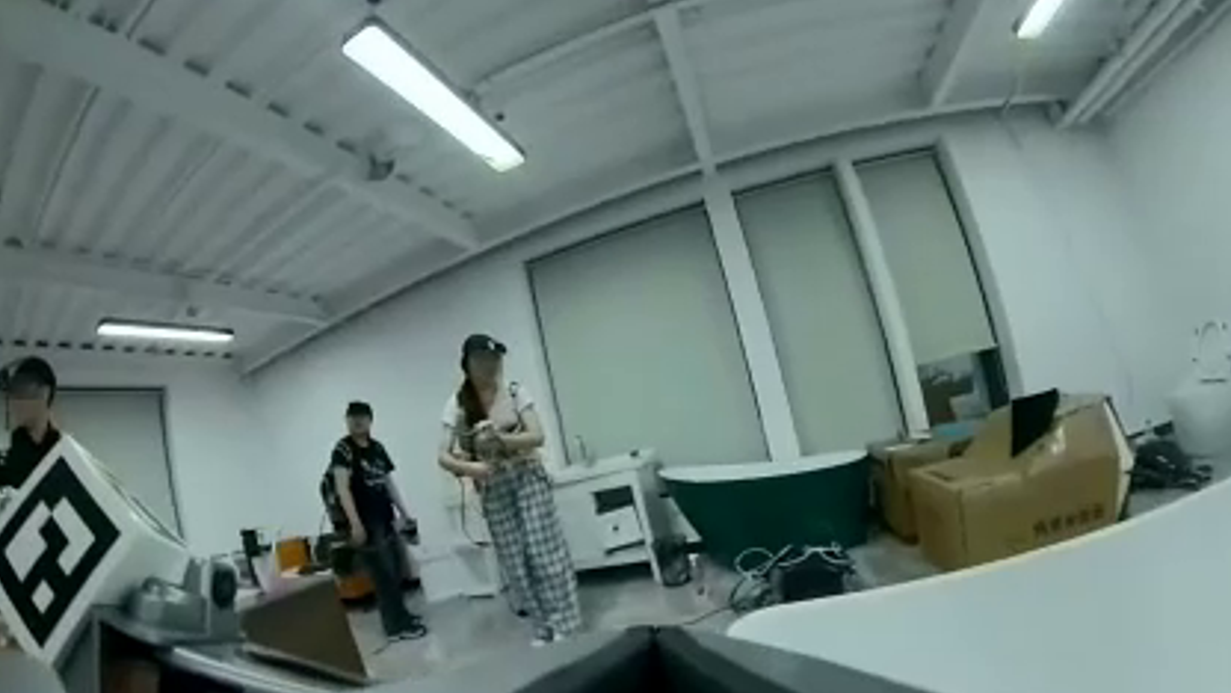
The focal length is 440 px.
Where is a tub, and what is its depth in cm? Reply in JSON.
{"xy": [815, 499], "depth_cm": 249.3}
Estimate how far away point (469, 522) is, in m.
3.256
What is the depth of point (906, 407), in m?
2.910
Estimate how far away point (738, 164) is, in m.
3.208
